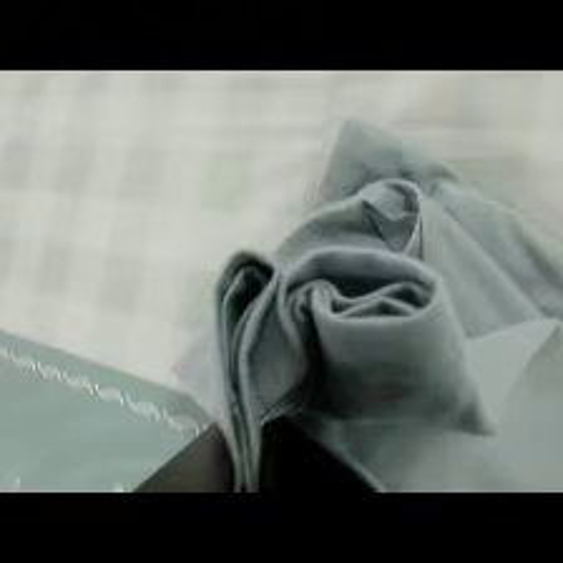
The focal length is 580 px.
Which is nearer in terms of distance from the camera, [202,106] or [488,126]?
[488,126]

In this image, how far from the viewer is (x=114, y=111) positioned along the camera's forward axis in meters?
0.438

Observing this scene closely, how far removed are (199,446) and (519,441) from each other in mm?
161

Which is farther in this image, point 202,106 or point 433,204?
point 202,106

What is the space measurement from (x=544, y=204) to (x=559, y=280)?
1.35 inches

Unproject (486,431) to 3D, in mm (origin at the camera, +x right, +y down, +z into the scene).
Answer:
(106, 51, 252)

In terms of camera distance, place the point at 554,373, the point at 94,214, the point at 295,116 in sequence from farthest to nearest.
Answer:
the point at 94,214, the point at 295,116, the point at 554,373

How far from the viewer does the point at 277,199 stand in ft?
1.118

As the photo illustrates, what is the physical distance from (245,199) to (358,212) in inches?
3.38

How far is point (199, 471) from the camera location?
14.1 centimetres

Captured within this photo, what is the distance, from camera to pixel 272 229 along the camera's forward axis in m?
0.340

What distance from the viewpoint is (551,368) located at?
0.820ft

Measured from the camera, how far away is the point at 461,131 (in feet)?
0.921

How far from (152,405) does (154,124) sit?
19.8cm

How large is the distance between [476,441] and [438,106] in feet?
0.537

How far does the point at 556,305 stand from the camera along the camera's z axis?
0.252m

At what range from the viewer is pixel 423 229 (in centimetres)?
26.9

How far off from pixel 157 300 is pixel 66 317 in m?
0.095

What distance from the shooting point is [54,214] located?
18.34 inches

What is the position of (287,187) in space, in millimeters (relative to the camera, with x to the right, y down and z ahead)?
(25, -75, 337)

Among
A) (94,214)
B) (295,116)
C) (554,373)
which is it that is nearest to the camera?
(554,373)

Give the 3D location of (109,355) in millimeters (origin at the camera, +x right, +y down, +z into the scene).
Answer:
(-96, 29, 411)
